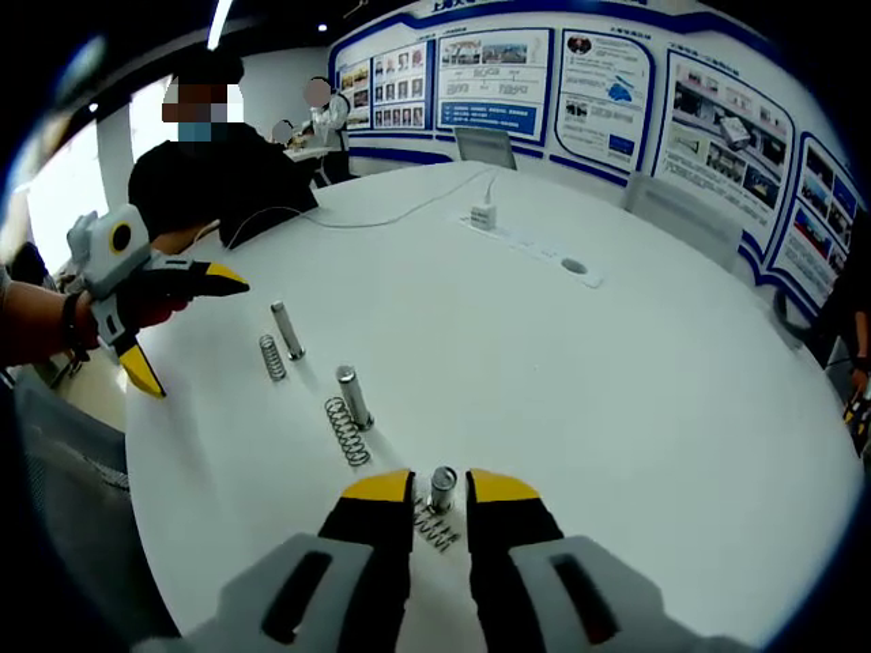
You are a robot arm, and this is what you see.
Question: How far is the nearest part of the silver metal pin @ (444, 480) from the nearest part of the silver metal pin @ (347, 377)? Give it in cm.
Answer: 6.8 cm.

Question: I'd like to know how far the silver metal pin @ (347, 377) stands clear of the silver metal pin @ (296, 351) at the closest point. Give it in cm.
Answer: 8.6 cm.

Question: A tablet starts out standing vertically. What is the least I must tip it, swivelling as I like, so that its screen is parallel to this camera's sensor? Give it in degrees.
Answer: 42 deg.

